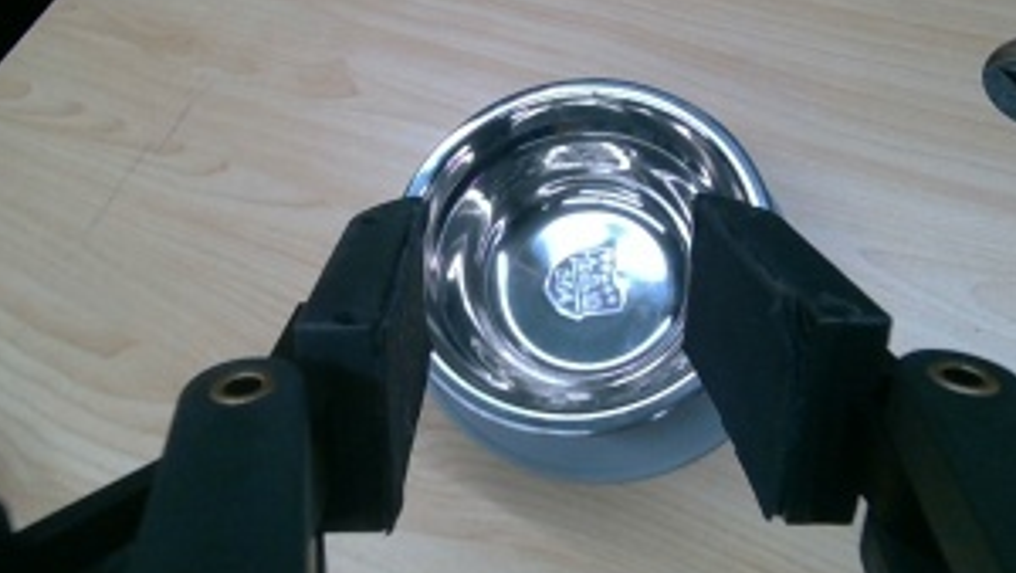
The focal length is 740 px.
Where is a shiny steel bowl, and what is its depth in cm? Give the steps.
Pixel: (567, 174)
Opposite edges: (536, 468), (609, 81)
Size in the image = √((609 − 536)² + (468 − 81)²) = 394 px
Actual size ≈ 14.9 cm
Depth = focal length × actual size / size in the image = 740 × 14.9 / 394 = 28.0 cm
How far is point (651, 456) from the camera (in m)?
0.264
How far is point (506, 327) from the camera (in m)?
0.297
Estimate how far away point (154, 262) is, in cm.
36.2
